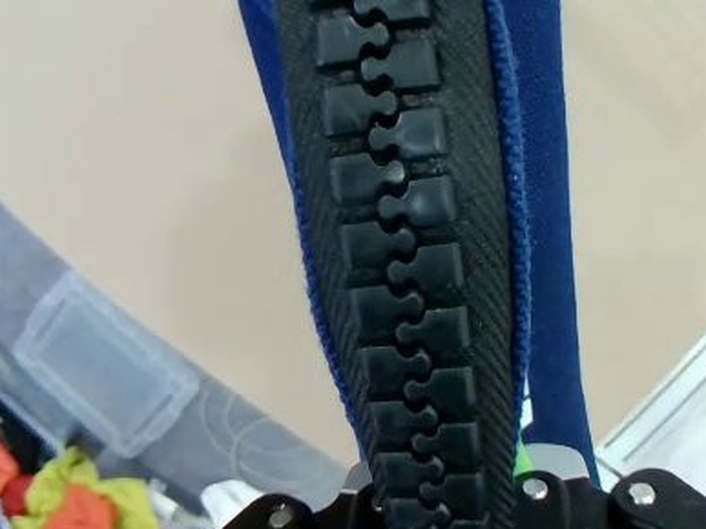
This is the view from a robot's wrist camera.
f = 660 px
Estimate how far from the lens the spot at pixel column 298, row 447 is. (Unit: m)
1.484m
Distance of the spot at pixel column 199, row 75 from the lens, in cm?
38.8cm
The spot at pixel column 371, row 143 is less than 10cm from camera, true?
yes
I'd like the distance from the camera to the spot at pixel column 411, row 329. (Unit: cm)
7.9cm
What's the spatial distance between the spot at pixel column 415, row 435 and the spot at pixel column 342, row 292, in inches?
0.8in
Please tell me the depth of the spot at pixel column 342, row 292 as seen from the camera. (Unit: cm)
8.2cm
